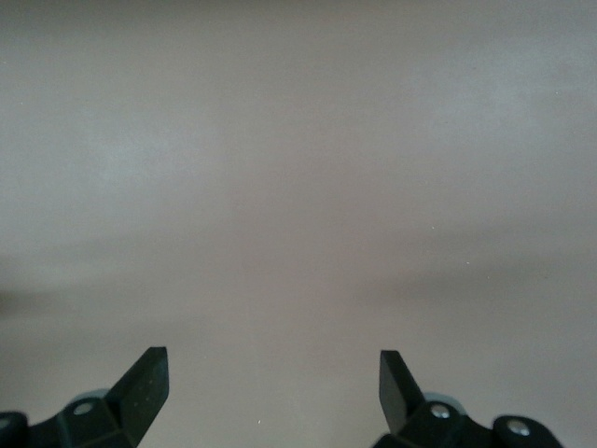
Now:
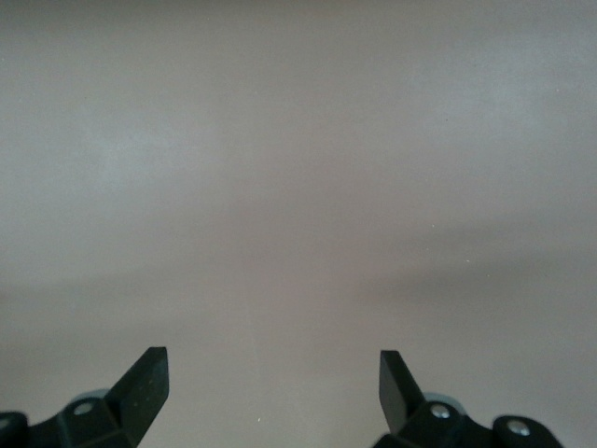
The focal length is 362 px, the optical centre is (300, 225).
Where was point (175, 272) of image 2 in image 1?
[176, 273]
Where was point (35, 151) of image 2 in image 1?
[37, 153]
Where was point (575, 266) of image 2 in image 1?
[574, 267]
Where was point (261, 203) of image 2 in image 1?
[262, 205]
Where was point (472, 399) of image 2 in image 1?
[472, 399]
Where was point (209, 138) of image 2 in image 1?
[210, 140]
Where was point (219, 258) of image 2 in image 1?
[220, 259]
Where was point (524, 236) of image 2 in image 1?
[524, 238]
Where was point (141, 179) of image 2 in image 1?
[142, 181]
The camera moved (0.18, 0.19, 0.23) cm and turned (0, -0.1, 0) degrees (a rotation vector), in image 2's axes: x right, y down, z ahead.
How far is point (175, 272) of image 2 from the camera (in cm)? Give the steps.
Match in image 1: (176, 273)
Lens distortion: small
Corrected for the turn = (176, 273) rotated by (0, 0.1, 0) degrees = (177, 273)
Disparity in x = 177 - 175 = 2 px, too small to triangulate
Estimated depth ≈ 56.6 cm
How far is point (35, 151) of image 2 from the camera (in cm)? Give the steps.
Match in image 1: (37, 153)
Lens distortion: small
Corrected for the turn = (37, 153) rotated by (0, 0.1, 0) degrees = (38, 153)
Disparity in x = 38 - 35 = 3 px, too small to triangulate
Estimated depth ≈ 54.2 cm
